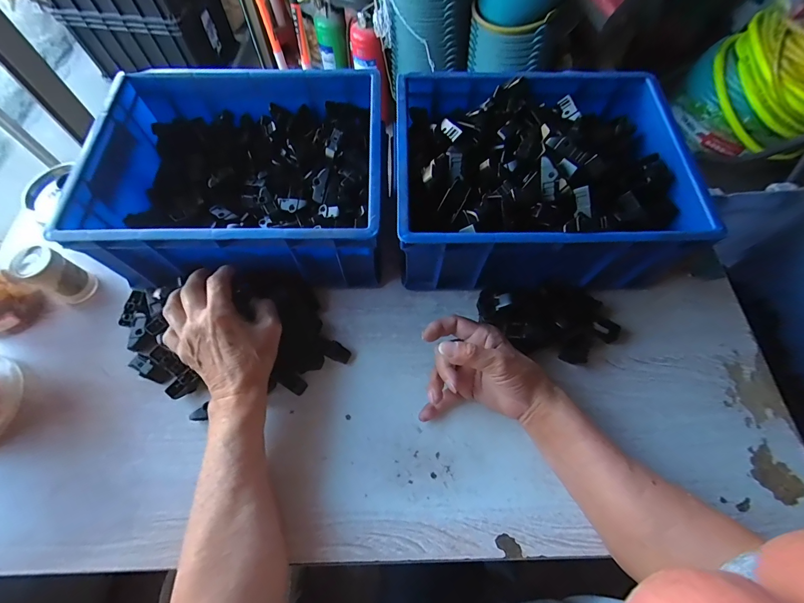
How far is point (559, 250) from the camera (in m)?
0.405
